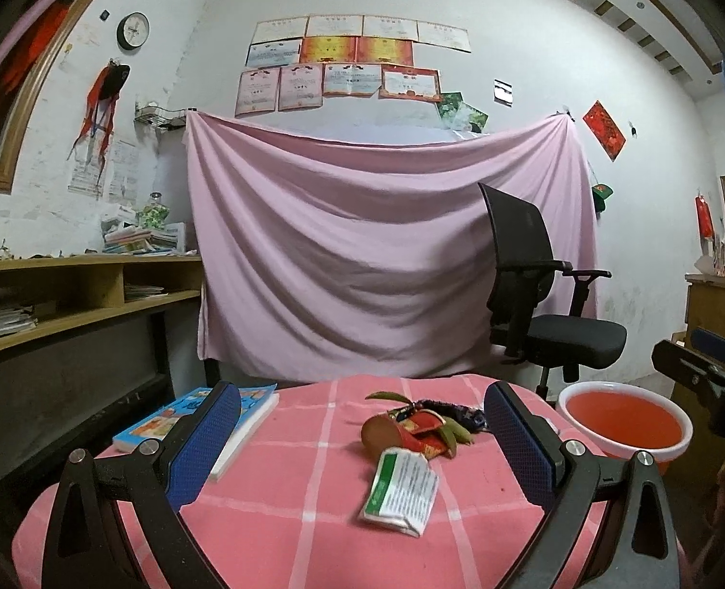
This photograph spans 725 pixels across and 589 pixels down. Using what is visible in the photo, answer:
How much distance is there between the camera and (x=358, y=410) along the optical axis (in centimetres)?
35.0

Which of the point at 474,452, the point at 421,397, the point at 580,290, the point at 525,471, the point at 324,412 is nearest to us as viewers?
the point at 525,471

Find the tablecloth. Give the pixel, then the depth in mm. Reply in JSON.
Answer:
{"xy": [310, 481], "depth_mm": 209}

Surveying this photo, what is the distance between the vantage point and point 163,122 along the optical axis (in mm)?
973

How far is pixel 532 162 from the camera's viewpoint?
1.11 m

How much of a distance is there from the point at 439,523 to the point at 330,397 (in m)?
0.24

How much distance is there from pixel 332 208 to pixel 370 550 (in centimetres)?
107.3

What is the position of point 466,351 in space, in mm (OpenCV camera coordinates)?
(421, 231, 1134)

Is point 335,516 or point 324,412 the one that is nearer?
point 335,516

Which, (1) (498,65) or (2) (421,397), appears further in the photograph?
(1) (498,65)

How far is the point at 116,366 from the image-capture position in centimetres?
84.2

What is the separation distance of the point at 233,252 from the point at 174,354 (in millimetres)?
591

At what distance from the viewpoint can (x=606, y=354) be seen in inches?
21.97

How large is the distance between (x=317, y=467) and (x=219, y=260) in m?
0.96

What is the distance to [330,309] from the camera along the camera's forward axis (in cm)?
108.1

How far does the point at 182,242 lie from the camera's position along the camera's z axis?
1.00m

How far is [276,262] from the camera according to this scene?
1.05 m

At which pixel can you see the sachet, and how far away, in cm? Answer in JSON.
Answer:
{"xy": [401, 491], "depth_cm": 18.2}

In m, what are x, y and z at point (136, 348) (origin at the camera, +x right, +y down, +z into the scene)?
(-0.973, 0.229, 0.985)
